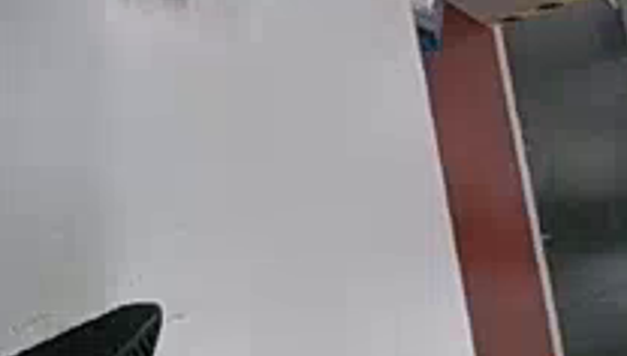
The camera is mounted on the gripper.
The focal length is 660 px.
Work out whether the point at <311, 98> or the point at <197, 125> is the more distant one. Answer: the point at <311, 98>
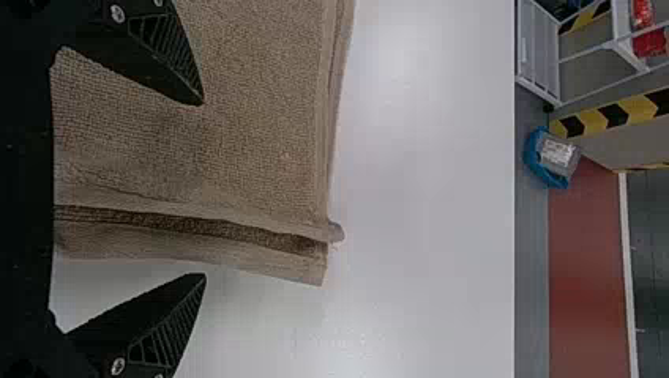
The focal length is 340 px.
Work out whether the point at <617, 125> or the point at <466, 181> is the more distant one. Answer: the point at <617, 125>
